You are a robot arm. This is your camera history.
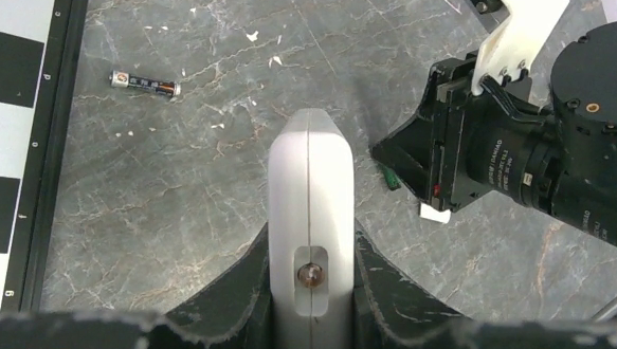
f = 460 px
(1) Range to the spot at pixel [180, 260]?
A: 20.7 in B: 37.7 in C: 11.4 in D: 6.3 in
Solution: C: 11.4 in
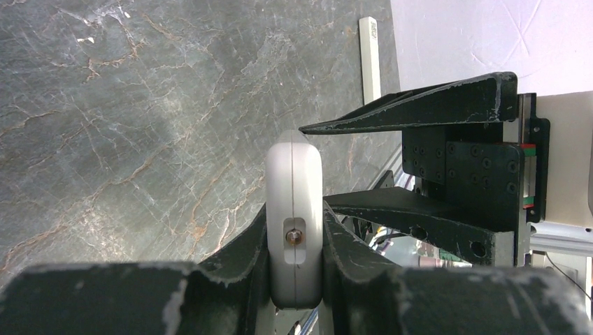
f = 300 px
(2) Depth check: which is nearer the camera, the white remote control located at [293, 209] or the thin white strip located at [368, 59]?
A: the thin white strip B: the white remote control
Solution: B: the white remote control
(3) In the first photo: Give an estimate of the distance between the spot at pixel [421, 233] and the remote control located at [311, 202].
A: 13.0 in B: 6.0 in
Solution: A: 13.0 in
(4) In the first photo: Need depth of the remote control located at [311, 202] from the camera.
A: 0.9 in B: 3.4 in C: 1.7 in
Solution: B: 3.4 in
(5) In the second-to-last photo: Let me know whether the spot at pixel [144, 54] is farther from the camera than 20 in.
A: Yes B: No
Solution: B: No
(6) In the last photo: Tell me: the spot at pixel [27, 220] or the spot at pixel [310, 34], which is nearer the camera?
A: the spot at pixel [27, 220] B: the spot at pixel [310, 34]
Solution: A: the spot at pixel [27, 220]
